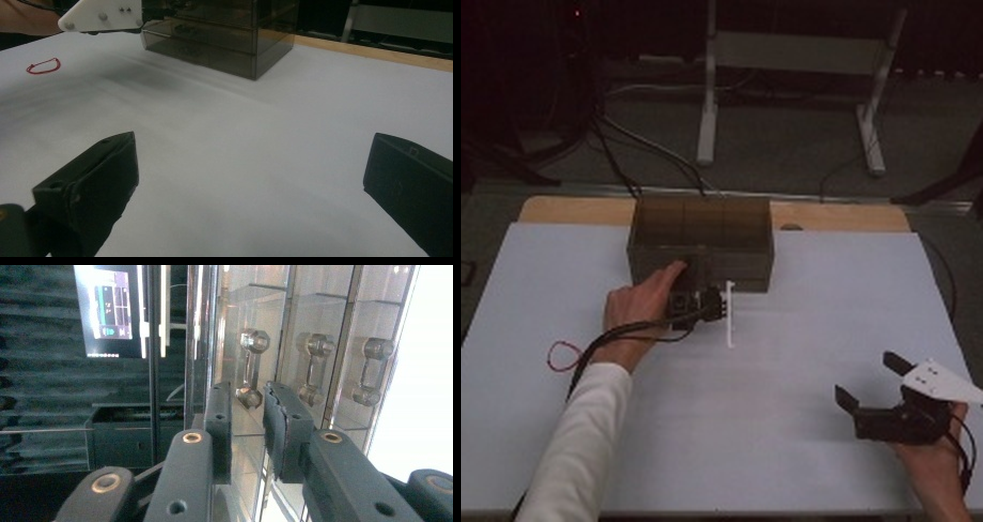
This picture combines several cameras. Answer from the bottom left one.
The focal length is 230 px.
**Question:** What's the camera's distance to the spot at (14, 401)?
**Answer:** 169.0cm

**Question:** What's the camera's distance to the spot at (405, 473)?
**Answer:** 12.5cm

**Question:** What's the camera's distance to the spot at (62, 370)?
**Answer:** 169.7cm

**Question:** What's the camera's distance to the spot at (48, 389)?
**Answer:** 171.2cm

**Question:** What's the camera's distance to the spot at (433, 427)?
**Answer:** 11.1cm

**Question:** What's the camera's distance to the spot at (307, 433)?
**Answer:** 7.4cm

